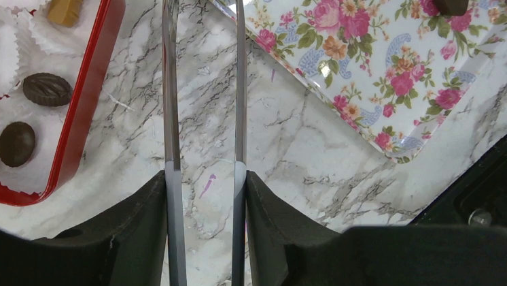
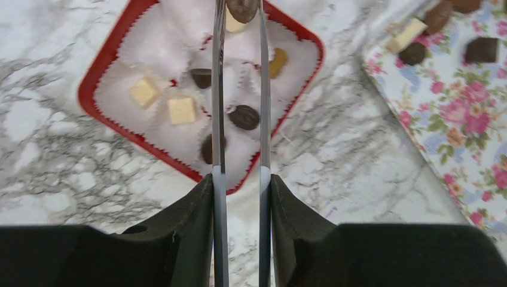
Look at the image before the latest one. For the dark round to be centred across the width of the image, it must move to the right.
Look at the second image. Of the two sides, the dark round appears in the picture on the right.
